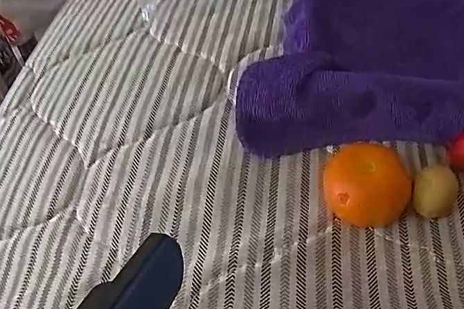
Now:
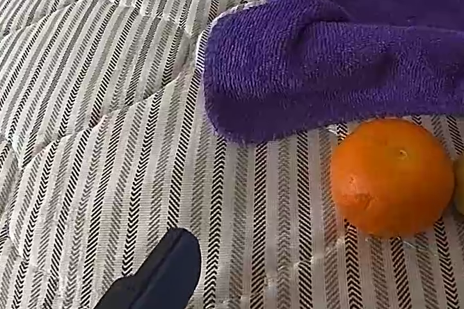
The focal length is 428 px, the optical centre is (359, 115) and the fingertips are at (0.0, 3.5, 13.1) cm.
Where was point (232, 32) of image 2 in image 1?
[256, 75]
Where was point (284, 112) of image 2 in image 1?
[294, 136]
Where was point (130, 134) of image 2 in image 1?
[177, 146]
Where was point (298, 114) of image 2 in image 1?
[304, 138]
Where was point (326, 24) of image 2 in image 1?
[325, 72]
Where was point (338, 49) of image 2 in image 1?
[333, 91]
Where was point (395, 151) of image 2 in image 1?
[365, 166]
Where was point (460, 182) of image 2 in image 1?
[416, 191]
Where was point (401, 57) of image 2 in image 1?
[381, 98]
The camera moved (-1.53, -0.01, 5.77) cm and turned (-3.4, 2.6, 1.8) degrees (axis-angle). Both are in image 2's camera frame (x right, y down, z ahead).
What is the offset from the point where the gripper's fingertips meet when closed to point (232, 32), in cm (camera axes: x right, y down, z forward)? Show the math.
In image 1: (256, 75)
Lens distortion: too large to triangulate
Estimated depth ≈ 14.3 cm
Right of the camera ≈ -4.4 cm
Down from the camera ≈ -2.9 cm
Offset = (right, down, depth) - fingertips = (-4.4, -2.9, 14.3) - (0.0, 3.5, 13.1) = (-4.4, -6.4, 1.2) cm
Is that point where the fingertips would close? no
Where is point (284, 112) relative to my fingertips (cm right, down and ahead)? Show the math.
In image 1: (294, 136)
Lens distortion: small
Without the rotation = (294, 136) rotated by (3.4, -2.6, -1.8) degrees = (274, 113)
Shift in x = 274 - 284 = -10 px
Pixels from centre = 274 - 359 = -85 px
Depth = (focal length * move right - pixels from centre * move ahead) / shift = (428 * (-1.53) - (-85) * 5.77) / (-10) = (-654.84 - (-490.45)) / (-10) = -164.39 / (-10) = 16.4 cm
Right of the camera = (x - centre x) * depth / focal length = (284 - 359) * 16.4 / 428 = -2.9 cm
Down from the camera = (y - centre y) * depth / focal length = (112 - 115) * 16.4 / 428 = -0.1 cm
Offset = (right, down, depth) - fingertips = (-2.9, -0.1, 16.4) - (0.0, 3.5, 13.1) = (-2.9, -3.6, 3.3) cm
Is that point where the fingertips would close? no
